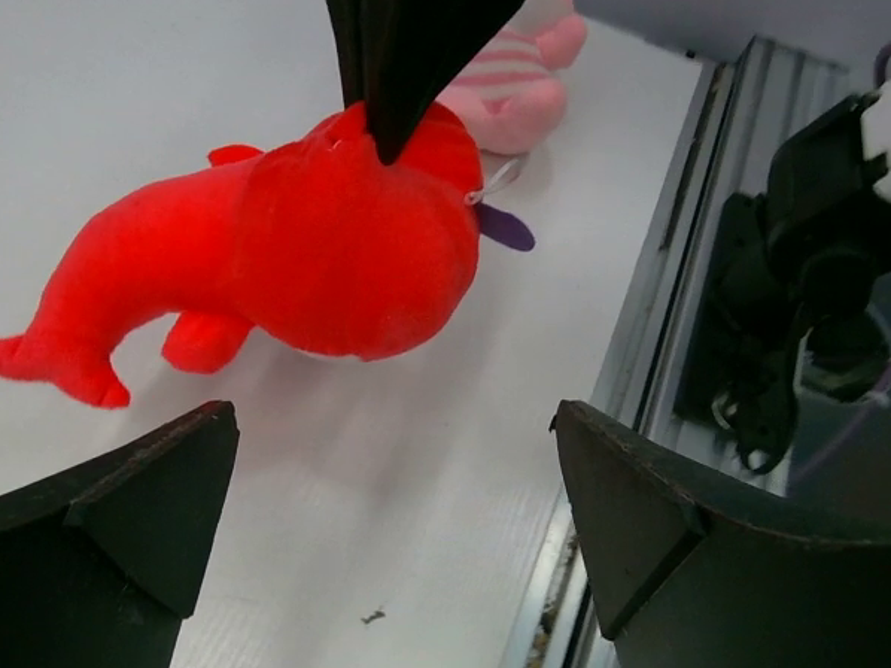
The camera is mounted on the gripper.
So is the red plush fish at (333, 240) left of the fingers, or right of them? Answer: left
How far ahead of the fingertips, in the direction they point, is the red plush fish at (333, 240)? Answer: 2.8 in
